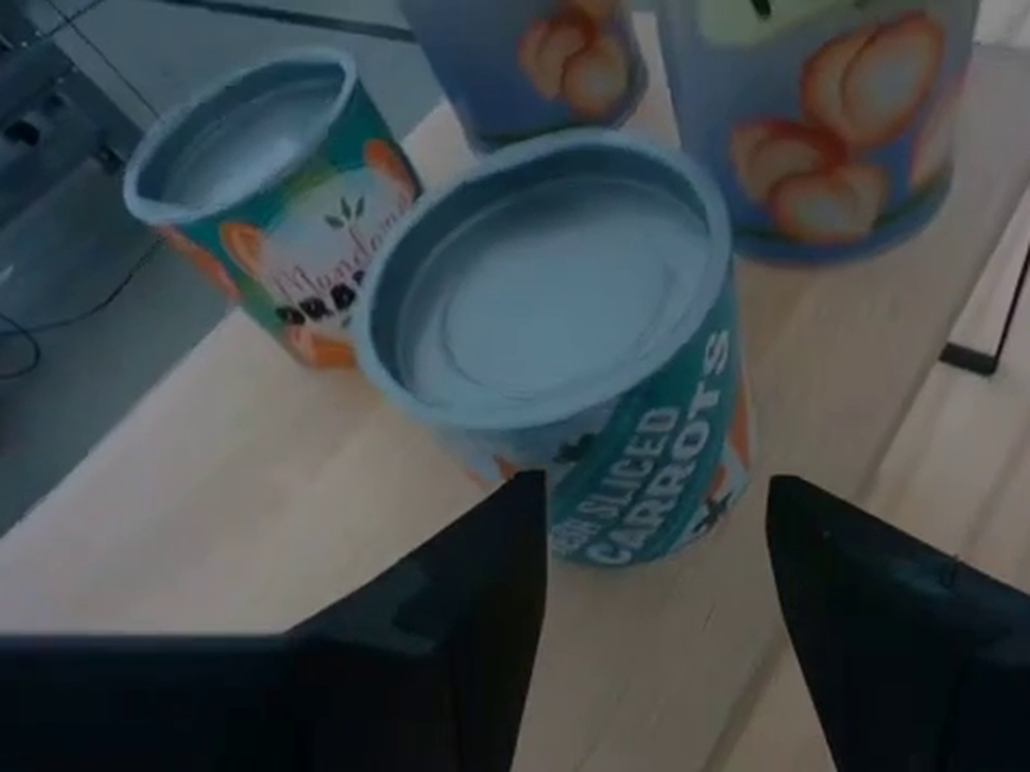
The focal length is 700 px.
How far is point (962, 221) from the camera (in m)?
0.159
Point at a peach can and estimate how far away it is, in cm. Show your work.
Pixel: (820, 127)
Opposite edges: (681, 131), (953, 131)
Apparent size = 953 - 681 = 272 px
Actual size ≈ 5.8 cm
Distance from the camera = focal length * actual size / apparent size = 700 * 5.8 / 272 = 14.9 cm
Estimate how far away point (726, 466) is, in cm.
12.4
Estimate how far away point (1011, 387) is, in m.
0.289
